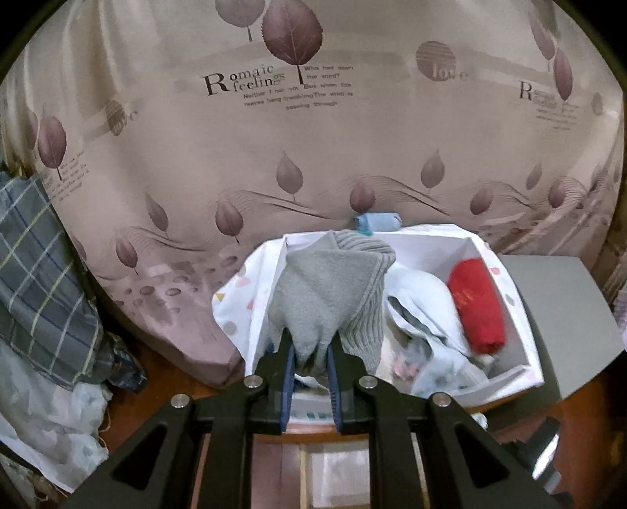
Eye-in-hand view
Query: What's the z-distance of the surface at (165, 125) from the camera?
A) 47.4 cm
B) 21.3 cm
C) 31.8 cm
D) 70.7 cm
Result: C
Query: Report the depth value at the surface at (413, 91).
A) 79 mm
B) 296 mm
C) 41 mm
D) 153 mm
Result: B
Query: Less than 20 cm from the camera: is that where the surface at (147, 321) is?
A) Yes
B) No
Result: B
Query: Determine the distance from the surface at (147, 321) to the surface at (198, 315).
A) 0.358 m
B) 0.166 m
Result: B
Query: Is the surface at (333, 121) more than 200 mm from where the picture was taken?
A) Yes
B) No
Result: A
